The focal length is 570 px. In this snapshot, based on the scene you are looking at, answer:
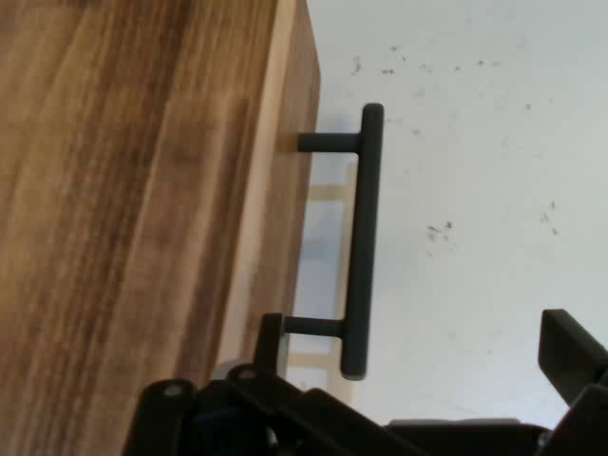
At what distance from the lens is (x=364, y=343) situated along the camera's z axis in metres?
0.33

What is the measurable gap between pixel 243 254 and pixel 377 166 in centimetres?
11.7

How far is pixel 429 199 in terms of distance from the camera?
0.42m

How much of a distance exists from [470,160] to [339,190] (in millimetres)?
99

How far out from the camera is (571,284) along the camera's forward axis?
37.4 centimetres

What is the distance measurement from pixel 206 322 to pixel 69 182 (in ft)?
0.37

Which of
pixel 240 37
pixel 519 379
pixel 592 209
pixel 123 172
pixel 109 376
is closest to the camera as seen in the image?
pixel 109 376

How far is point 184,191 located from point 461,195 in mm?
213

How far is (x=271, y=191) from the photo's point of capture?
30.8 centimetres

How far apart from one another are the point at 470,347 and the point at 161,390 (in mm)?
286

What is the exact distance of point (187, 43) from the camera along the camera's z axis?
0.33m

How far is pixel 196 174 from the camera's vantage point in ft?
0.97

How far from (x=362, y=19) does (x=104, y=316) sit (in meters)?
0.35

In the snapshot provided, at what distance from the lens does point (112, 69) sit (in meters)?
0.34

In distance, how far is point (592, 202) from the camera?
0.40 meters

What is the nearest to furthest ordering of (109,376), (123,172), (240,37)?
(109,376) < (123,172) < (240,37)

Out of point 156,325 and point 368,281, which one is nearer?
point 156,325

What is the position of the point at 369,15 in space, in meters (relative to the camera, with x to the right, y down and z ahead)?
(0.056, -0.185, 0.503)

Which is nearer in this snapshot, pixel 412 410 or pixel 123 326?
pixel 123 326

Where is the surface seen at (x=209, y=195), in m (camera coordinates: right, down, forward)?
(-0.048, -0.016, 0.289)

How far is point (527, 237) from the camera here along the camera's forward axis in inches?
15.47

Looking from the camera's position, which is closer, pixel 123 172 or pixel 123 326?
pixel 123 326

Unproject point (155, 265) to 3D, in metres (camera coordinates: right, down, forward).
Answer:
(-0.072, 0.018, 0.278)
